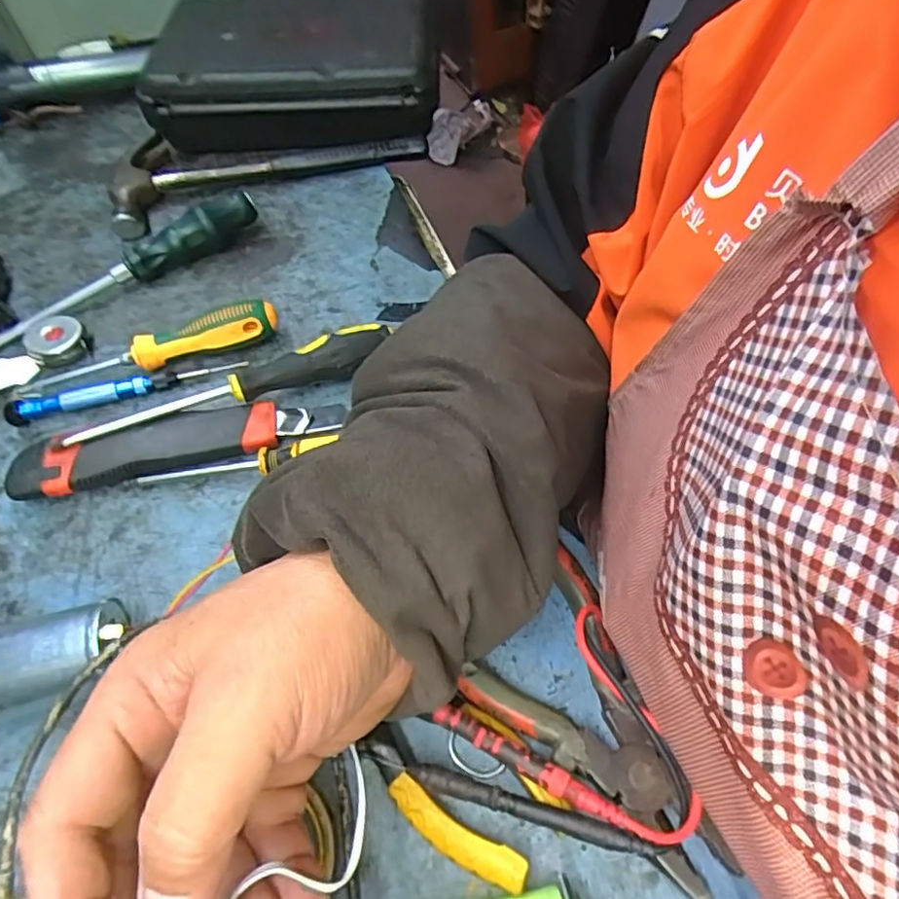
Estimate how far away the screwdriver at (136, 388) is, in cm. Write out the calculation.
Opposite edges: (5, 420), (246, 361)
Real span parallel to the image plane ≈ 15.5 cm
Apparent span = √((246 - 5)² + (420 - 361)²) = 248 px
Focal length ≈ 610 px
Depth = focal length · real span / apparent span = 610 · 15.5 / 248 = 38.1 cm
